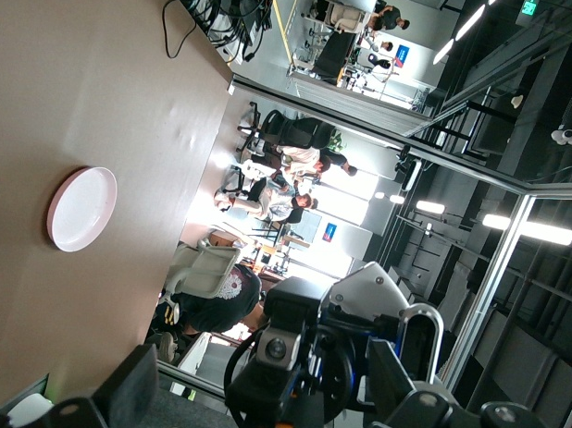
Of the point at (277, 345) and the point at (226, 276), nearest the camera position is the point at (277, 345).
From where the picture was taken, the point at (112, 227) is about 0.89m away.
The extra depth of the point at (165, 397) over the point at (70, 409) is 1.24m.
